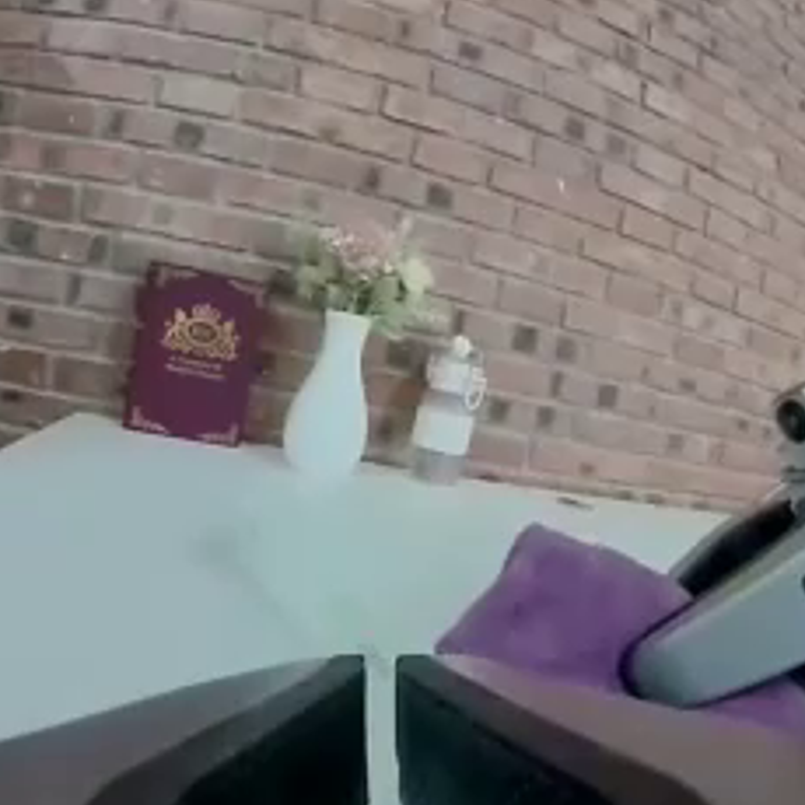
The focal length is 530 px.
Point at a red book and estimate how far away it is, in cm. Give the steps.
Pixel: (201, 327)
Endpoints: (135, 345), (256, 365)
Apparent size = sqrt((256 - 135)**2 + (365 - 345)**2) = 123 px
Actual size ~ 16.1 cm
Depth = focal length * actual size / apparent size = 530 * 16.1 / 123 = 69.4 cm
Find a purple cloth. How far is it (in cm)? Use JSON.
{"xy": [565, 607], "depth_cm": 17.3}
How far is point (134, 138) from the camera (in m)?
0.653
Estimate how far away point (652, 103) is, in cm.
79.3
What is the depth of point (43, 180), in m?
0.637
